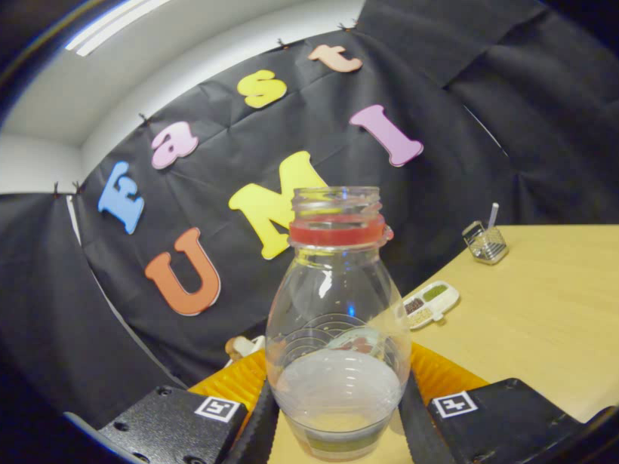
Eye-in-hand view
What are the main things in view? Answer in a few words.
Clear bottle, divided tray, small wire basket, colorful letters, gripper fingers

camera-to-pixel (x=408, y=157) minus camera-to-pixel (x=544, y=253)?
Roughly 46.4 centimeters

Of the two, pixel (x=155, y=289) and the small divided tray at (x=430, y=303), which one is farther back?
Pixel (x=155, y=289)

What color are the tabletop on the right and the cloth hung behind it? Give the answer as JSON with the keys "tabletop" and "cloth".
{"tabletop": "light yellow-tan", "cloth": "black"}

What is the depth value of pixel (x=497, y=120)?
Roughly 68.4 centimeters

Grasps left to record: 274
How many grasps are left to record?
There are 274 grasps left to record.

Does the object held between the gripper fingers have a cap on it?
No, its top is open with no cap on.

